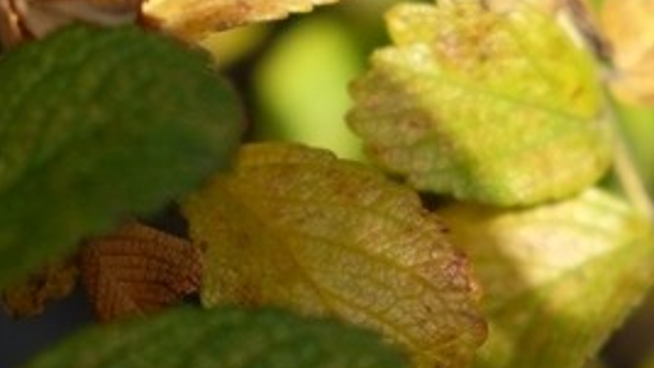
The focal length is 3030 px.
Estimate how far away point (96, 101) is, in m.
0.26
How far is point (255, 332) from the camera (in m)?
0.26
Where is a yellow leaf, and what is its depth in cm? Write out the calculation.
Location: (337, 252)
Opposite edges: (203, 188), (484, 325)
Apparent span = √((484 - 203)² + (325 - 188)²) = 313 px
Physical span ≈ 3.0 cm
Distance from the camera = focal length · physical span / apparent span = 3030 · 3.0 / 313 = 29.0 cm
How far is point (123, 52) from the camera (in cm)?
26.2
